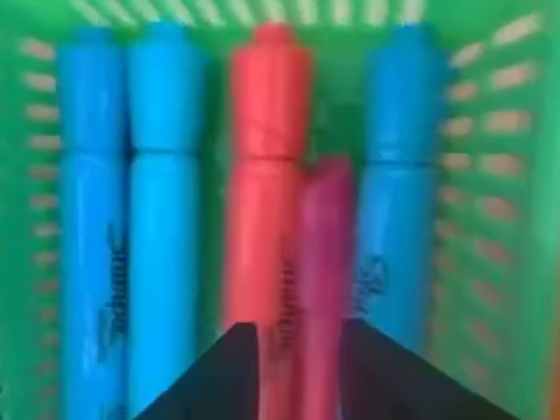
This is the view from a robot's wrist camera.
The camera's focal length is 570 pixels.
Prompt: In gripper terms, how much left/right and up/down until the tool tip points at the blue marker near x=89, y=58?
(a) 4.7 cm to the left and 5.1 cm down
(b) 4.7 cm to the left and 5.1 cm up
(c) 4.7 cm to the right and 5.1 cm down
(d) 4.7 cm to the right and 5.1 cm up
Response: (b)

Prompt: In gripper terms, how much left/right and up/down until the tool tip points at the pink marker near x=327, y=197?
(a) 0.8 cm to the right and 2.2 cm up
(b) 0.8 cm to the right and 2.2 cm down
Response: (a)

